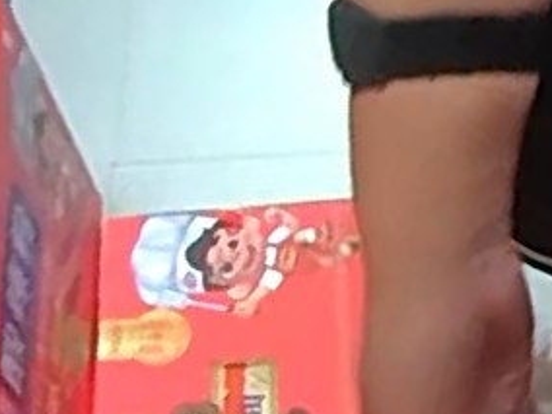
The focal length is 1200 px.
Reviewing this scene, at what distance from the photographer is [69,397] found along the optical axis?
0.960 metres

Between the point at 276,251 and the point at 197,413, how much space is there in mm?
166

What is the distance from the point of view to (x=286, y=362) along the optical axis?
39.35 inches

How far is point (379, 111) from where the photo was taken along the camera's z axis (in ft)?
1.350

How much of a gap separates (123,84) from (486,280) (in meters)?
1.210

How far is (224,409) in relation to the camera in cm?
98.2

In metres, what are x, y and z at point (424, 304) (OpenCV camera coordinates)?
(0.053, 0.035, 0.425)

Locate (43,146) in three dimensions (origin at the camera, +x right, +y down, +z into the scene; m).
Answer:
(-0.178, -0.045, 0.964)

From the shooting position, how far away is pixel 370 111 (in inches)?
16.25

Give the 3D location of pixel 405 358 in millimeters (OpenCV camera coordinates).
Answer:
(47, 55, 428)

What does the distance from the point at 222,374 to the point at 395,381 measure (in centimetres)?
58.3

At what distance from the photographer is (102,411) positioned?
0.992 metres

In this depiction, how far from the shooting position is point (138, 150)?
1.578m

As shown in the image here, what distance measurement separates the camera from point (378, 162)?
41.9 cm

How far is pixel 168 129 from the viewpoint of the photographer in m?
1.602
